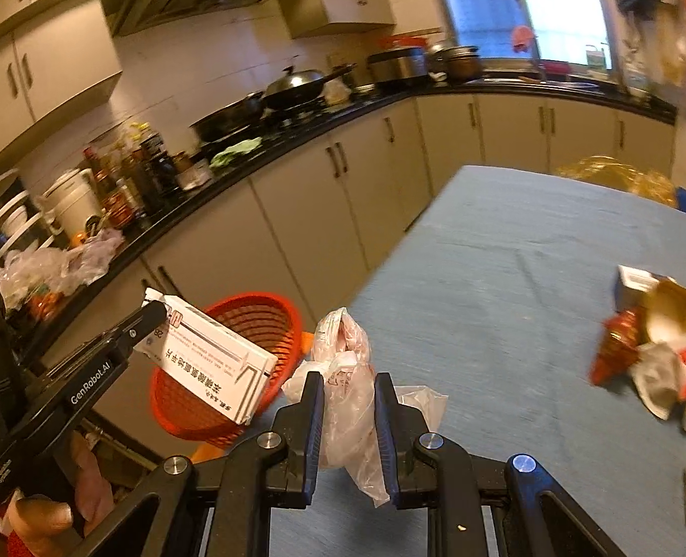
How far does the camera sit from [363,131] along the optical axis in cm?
121.3

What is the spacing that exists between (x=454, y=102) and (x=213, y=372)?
166.0 cm

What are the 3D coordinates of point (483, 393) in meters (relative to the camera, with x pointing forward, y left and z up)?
(0.209, -0.109, -0.088)

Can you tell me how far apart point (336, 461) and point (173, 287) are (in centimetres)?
76.9

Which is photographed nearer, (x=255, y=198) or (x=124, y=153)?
(x=124, y=153)

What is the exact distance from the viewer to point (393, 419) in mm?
85

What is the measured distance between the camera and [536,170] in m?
1.29

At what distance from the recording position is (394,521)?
6.00 inches

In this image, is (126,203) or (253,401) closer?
(253,401)

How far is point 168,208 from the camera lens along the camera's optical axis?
2.350 ft

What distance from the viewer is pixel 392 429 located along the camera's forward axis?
8.0 cm

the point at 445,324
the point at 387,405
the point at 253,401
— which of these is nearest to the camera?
the point at 387,405

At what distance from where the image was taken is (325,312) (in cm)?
126.1

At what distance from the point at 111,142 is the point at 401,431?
1345 millimetres

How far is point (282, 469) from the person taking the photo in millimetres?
67

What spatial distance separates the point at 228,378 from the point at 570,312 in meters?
0.30

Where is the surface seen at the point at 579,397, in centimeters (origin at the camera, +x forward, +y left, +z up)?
(17.4, -18.6, -8.9)

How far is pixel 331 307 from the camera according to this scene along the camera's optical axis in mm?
1290

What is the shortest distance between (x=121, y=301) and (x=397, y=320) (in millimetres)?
687

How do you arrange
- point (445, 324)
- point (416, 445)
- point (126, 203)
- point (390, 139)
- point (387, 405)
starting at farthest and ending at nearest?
point (390, 139)
point (126, 203)
point (445, 324)
point (387, 405)
point (416, 445)

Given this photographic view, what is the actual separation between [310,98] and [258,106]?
1.115 feet

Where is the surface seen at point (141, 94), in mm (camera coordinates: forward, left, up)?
(891, 818, 777)

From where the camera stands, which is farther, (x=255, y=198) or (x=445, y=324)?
(x=255, y=198)
